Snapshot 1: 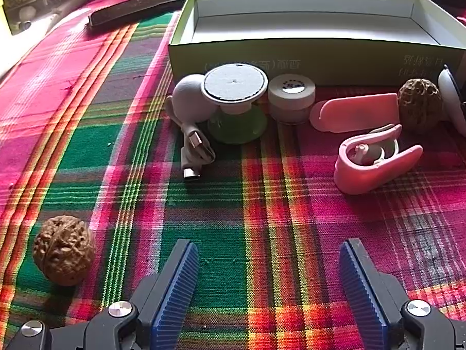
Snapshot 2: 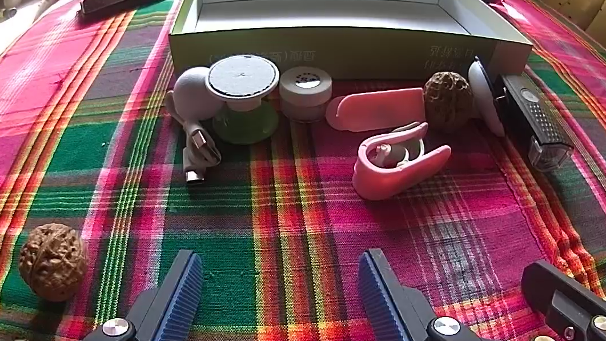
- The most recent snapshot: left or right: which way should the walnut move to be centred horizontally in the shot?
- Left
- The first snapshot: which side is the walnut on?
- Right
